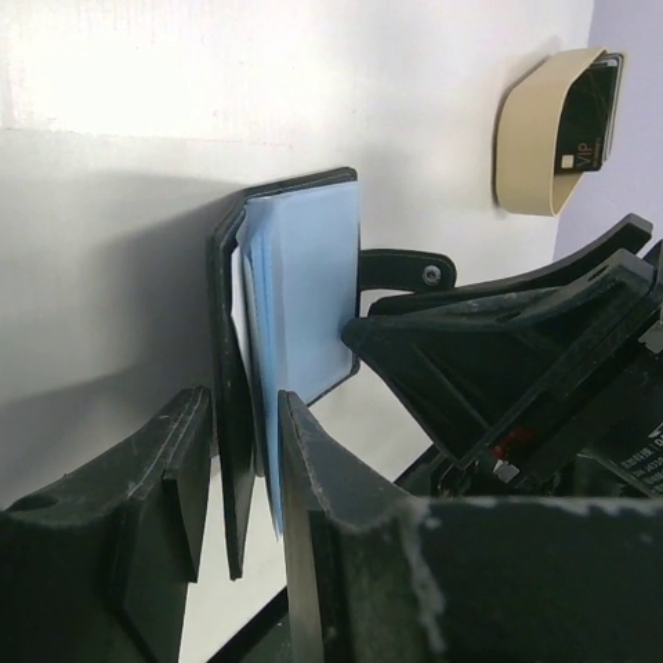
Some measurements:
Operator: How far would my fingertips travel in a straight line to get to the tan shallow tray @ 526,185?
[A] 362 mm
[B] 556 mm
Robot: A
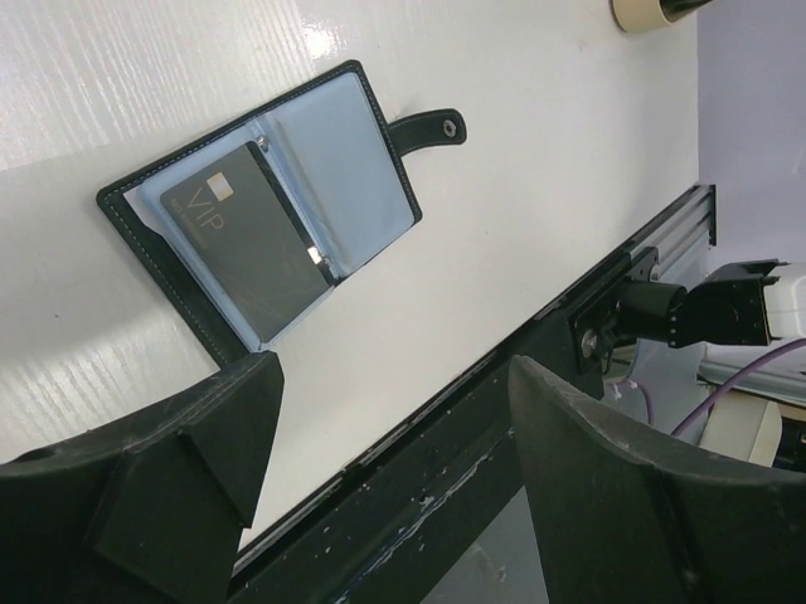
Operator: How far would my fingertips travel in a straight line to get to the plain grey credit card @ 233,213?
[A] 333 mm
[B] 206 mm
[C] 128 mm
Robot: C
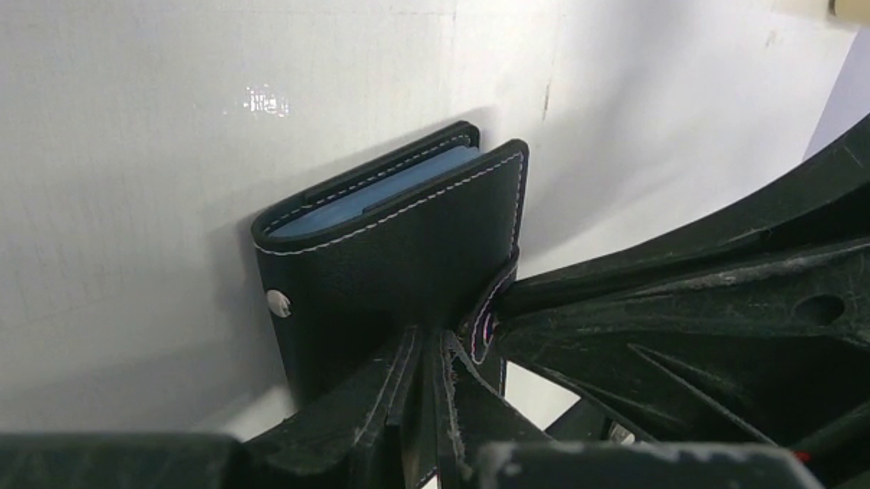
Operator: How far would my fingertips travel in a straight line to get to the card holder @ 414,260 in millimeters?
Robot: 22 mm
